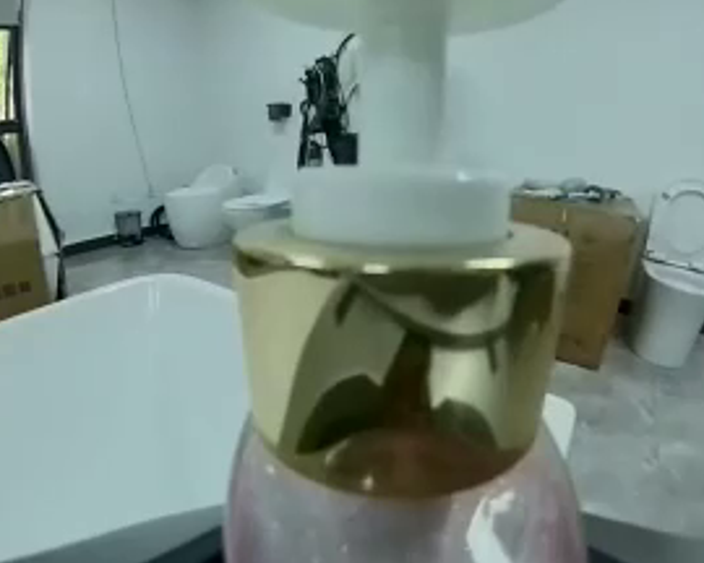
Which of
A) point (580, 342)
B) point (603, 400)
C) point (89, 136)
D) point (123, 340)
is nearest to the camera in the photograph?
point (123, 340)

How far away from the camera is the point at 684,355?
1.421 meters

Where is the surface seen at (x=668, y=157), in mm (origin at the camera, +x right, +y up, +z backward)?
(1617, 667, -1648)

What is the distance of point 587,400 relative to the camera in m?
1.289

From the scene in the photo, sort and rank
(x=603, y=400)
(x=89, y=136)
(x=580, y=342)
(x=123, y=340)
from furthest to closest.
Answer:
1. (x=89, y=136)
2. (x=580, y=342)
3. (x=603, y=400)
4. (x=123, y=340)

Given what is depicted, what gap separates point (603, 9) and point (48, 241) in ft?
9.840

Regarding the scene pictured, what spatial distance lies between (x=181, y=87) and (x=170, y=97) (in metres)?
0.136

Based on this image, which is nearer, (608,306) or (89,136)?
(608,306)

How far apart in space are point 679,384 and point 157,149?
3853mm

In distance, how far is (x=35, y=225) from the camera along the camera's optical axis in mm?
1567

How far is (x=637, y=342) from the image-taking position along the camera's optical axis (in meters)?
1.563

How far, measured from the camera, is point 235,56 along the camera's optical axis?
2.965 meters

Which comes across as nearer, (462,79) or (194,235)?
(462,79)

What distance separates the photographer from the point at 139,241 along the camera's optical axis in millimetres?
3015

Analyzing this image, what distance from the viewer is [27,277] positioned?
62.57 inches

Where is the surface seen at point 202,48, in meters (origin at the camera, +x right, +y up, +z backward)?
(-1.334, 2.073, -3.145)

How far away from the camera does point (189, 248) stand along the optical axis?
2899 millimetres

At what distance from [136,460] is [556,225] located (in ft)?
4.859

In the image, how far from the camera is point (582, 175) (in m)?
1.920

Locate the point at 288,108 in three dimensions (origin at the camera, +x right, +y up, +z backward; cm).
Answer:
(-48.2, 129.8, -282.6)

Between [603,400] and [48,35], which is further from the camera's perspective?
[48,35]

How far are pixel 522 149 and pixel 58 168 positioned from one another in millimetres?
3210

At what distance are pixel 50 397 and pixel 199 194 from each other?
96.26 inches
